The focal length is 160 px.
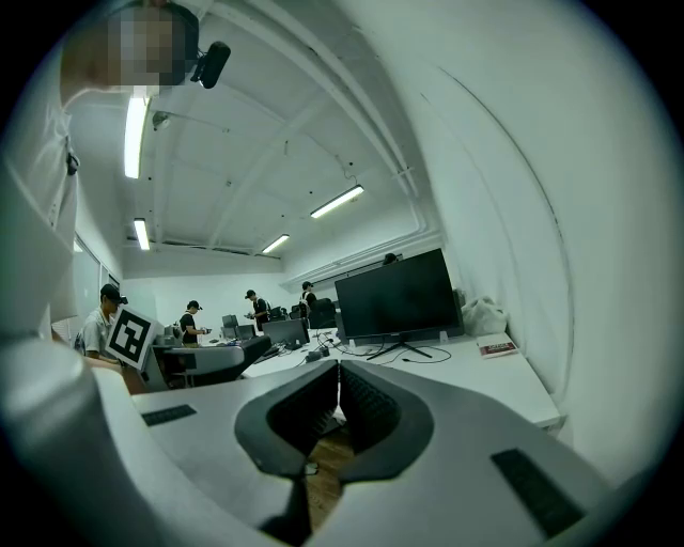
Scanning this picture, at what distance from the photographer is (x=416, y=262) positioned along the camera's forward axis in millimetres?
707

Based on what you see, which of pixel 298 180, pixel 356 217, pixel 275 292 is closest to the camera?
pixel 298 180

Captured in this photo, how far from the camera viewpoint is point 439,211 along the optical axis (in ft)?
8.656

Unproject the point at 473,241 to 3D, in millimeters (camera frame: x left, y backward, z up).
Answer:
(-975, -984, 266)

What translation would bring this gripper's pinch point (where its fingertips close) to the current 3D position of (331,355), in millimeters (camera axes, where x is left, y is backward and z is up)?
(56, -866, -440)

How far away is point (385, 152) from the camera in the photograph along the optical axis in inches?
72.02

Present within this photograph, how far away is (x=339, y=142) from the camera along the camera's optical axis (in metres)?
2.122

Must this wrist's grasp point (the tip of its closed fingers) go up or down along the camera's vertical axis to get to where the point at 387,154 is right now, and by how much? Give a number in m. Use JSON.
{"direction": "up", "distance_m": 1.766}

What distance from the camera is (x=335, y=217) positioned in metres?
4.084

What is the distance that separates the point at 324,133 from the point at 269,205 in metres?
1.988

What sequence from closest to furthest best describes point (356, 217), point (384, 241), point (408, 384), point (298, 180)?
point (408, 384)
point (298, 180)
point (384, 241)
point (356, 217)

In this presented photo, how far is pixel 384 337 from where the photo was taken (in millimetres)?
802

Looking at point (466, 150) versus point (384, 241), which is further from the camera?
point (384, 241)

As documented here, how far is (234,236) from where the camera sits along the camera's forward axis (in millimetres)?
4030

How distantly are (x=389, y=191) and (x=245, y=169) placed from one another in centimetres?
288.5

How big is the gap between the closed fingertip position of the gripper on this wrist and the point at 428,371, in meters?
0.614

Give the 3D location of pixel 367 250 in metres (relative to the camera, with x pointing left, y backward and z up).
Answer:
(-0.594, -3.719, 0.641)

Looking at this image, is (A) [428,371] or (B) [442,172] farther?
(B) [442,172]

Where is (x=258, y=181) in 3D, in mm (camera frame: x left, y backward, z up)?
(1529, -2511, 1776)

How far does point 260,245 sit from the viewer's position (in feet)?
15.814

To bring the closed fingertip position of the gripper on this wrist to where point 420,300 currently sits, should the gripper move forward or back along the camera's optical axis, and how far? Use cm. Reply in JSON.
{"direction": "forward", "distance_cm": 58.7}

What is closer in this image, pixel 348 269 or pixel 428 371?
pixel 428 371

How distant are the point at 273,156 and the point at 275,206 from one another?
1453mm

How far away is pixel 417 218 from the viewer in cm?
299.0

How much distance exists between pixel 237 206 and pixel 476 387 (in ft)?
13.708

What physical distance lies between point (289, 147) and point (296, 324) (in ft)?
8.338

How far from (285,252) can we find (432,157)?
507.9 centimetres
